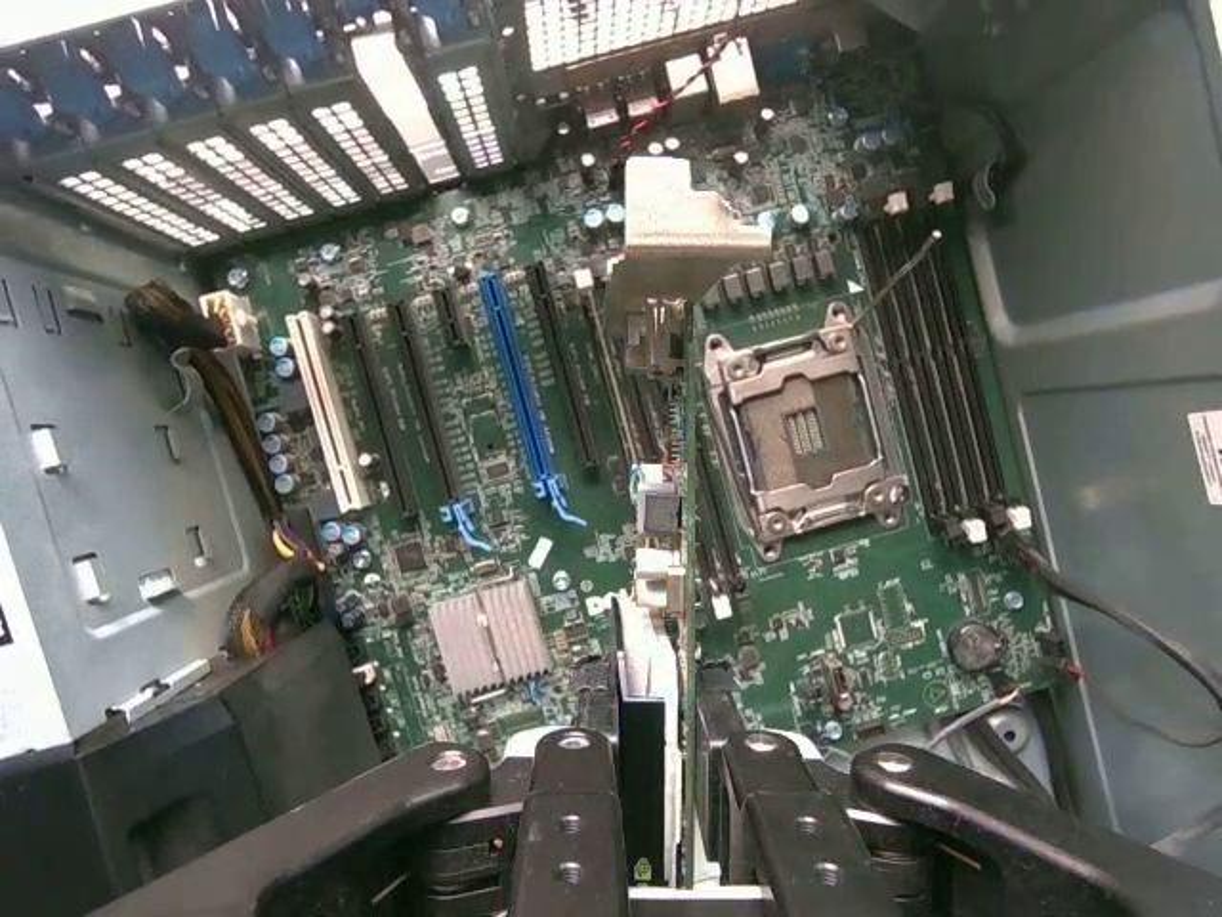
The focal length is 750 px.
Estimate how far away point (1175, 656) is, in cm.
25.8
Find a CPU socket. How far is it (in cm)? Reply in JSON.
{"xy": [808, 449], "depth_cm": 33.1}
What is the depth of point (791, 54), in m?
0.32
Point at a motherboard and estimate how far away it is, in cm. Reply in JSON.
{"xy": [461, 425], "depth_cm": 32.9}
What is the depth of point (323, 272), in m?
0.33
